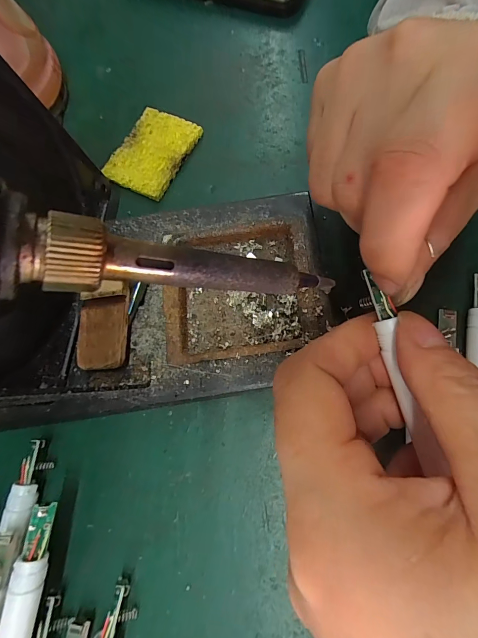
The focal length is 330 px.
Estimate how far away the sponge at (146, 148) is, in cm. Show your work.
Opposite edges: (175, 116), (127, 189)
Actual size: about 5.4 cm
Size in pixels = sqrt((175 - 127)^2 + (189 - 116)^2) = 87 px
Distance = focal length * actual size / size in pixels = 330 * 5.4 / 87 = 20.5 cm
